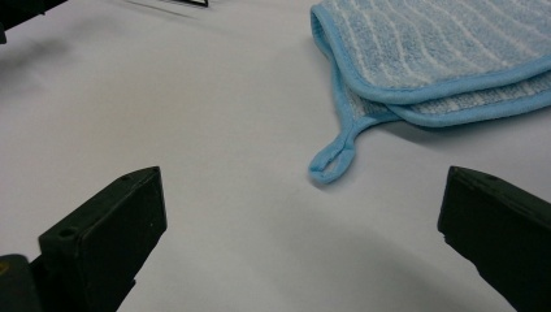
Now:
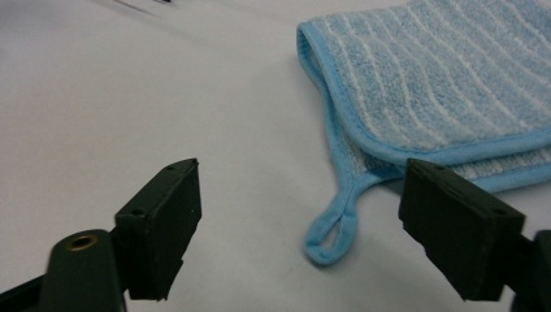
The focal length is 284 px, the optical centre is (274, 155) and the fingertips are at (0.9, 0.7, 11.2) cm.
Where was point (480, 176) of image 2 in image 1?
[462, 108]
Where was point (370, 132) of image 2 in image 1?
[366, 81]
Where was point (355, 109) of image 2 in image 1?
[354, 65]
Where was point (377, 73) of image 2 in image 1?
[374, 35]
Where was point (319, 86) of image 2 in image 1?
[327, 55]
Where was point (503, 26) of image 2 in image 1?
out of view
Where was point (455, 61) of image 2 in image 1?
[448, 21]
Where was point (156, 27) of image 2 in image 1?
[196, 27]
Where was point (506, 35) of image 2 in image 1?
out of view
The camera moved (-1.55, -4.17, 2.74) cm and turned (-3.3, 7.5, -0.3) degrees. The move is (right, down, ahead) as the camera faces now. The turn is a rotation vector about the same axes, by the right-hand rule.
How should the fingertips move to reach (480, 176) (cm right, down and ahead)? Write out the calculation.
Match in image 1: (462, 108)
Lens distortion: small
Corrected for the turn = (462, 108) rotated by (3.3, -7.5, 0.3) degrees = (414, 96)
Parallax in y = 96 - 176 = -80 px
Pixels from centre = 96 - 155 = -59 px
Depth = (focal length · move down - pixels from centre · move ahead) / parallax = (284 · (-4.17) - (-59) · 2.74) / (-80) = (-1184.28 - (-161.66)) / (-80) = -1022.62 / (-80) = 12.8 cm
Right of the camera = (x - centre x) · depth / focal length = (480 - 274) · 12.8 / 284 = 9.3 cm
Down from the camera = (y - centre y) · depth / focal length = (176 - 155) · 12.8 / 284 = 0.9 cm
From the fingertips = (right, down, depth) - fingertips = (9.3, 0.9, 12.8) - (0.9, 0.7, 11.2) = (8.4, 0.2, 1.6) cm
Between the fingers? no
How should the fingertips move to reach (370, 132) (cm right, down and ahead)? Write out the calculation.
Match in image 1: (366, 81)
Lens distortion: small
Corrected for the turn = (366, 81) rotated by (3.3, -7.5, 0.3) degrees = (328, 66)
Parallax in y = 66 - 132 = -66 px
Pixels from centre = 66 - 155 = -89 px
Depth = (focal length · move down - pixels from centre · move ahead) / parallax = (284 · (-4.17) - (-89) · 2.74) / (-66) = (-1184.28 - (-243.86)) / (-66) = -940.42 / (-66) = 14.2 cm
Right of the camera = (x - centre x) · depth / focal length = (370 - 274) · 14.2 / 284 = 4.8 cm
Down from the camera = (y - centre y) · depth / focal length = (132 - 155) · 14.2 / 284 = -1.1 cm
From the fingertips = (right, down, depth) - fingertips = (4.8, -1.1, 14.2) - (0.9, 0.7, 11.2) = (3.9, -1.8, 3.0) cm
Between the fingers? no
